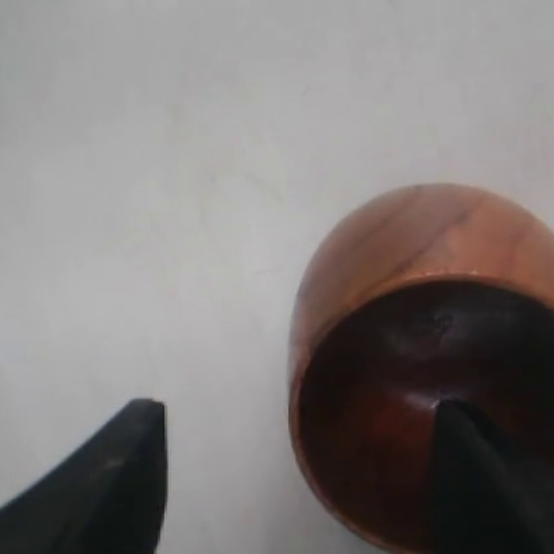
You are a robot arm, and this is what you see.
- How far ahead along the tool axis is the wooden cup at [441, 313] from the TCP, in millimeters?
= 53
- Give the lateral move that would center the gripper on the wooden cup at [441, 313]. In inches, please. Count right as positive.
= +1.4
